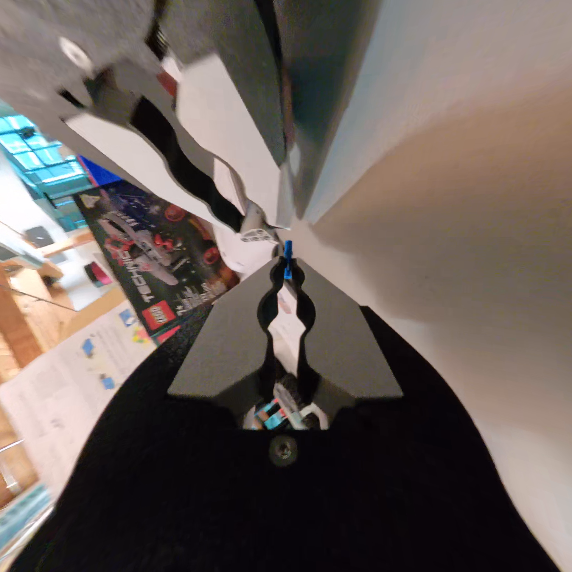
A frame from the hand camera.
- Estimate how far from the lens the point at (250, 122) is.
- It's roughly 3.2 inches from the lens.
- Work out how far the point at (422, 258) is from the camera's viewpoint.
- The camera is 4.0 inches from the point at (422, 258).
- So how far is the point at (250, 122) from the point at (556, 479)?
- I'd say 7.3 inches.
